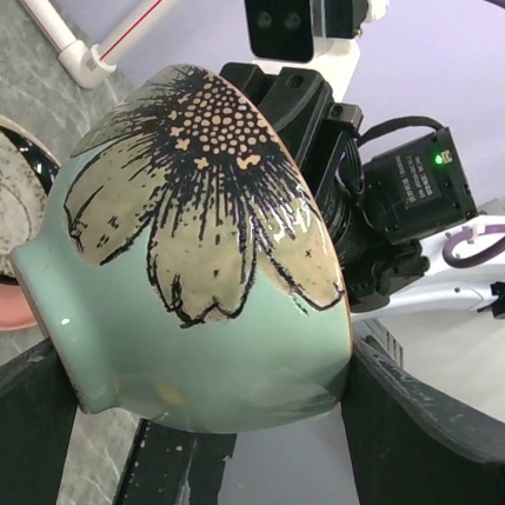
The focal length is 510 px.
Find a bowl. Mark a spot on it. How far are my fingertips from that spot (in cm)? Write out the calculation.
Where the fingertips would meet: pixel (213, 345), depth: about 14.9 cm
Bowl: pixel (207, 271), depth: about 11.5 cm
Ahead = object depth - fingertip depth = 11.5 - 14.9 = -3.4 cm
Right of the fingertips: about 0.0 cm
Down from the fingertips: about -2.1 cm
Total distance = sqrt(ahead^2 + right^2 + down^2) = sqrt((-3.4)^2 + 0.0^2 + (-2.1)^2) = 4.0 cm
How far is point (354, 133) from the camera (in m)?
0.245
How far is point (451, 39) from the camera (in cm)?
59.1
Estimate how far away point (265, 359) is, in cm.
11.8
